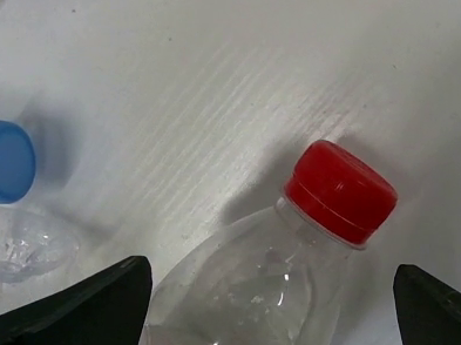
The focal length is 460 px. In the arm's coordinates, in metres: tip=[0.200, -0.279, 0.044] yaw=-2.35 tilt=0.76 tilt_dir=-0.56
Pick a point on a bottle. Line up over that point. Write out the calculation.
Bottle: pixel (239, 322)
Going straight down, the gripper lands at: (273, 267)
Gap right in the picture ≈ -0.010 m
Gap up in the picture ≈ -0.017 m
Picture right, in the arm's axes = (cos(yaw), sin(yaw)) = (cos(-2.35), sin(-2.35)) = (-0.703, -0.711)
Picture up, in the arm's axes = (-sin(yaw), cos(yaw)) = (0.711, -0.703)
Move = gap right · picture right + gap up · picture up = -0.010 · (-0.703, -0.711) + (-0.017) · (0.711, -0.703) = (-0.005, 0.019) m
Target = tip + move = (0.200, -0.279) + (-0.005, 0.019) = (0.195, -0.260) m
Distance to move = √((-0.005)² + 0.019²) = 0.01965 m
Already lined up (within 0.02 m)? 0.01965 < 0.02, so yes
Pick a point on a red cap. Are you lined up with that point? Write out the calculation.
Red cap: pixel (333, 187)
Going straight down, the gripper lands at: (273, 267)
Gap right in the picture ≈ 0.019 m
Gap up in the picture ≈ 0.027 m
Picture right, in the arm's axes = (cos(yaw), sin(yaw)) = (cos(-2.35), sin(-2.35)) = (-0.703, -0.711)
Picture up, in the arm's axes = (-sin(yaw), cos(yaw)) = (0.711, -0.703)
Move = gap right · picture right + gap up · picture up = 0.019 · (-0.703, -0.711) + 0.027 · (0.711, -0.703) = (0.006, -0.032) m
Target = tip + move = (0.200, -0.279) + (0.006, -0.032) = (0.206, -0.311) m
Distance to move = √(0.006² + (-0.032)²) = 0.033 m
Lined up (within 0.02 m)? 0.033 ≥ 0.02, so no
